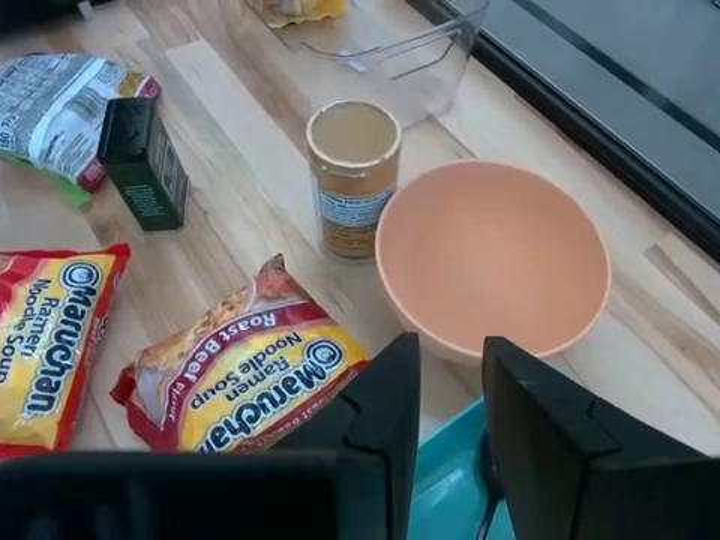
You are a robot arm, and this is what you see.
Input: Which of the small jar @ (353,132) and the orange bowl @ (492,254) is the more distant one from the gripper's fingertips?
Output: orange bowl
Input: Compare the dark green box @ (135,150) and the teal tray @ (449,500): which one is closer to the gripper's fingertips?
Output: teal tray
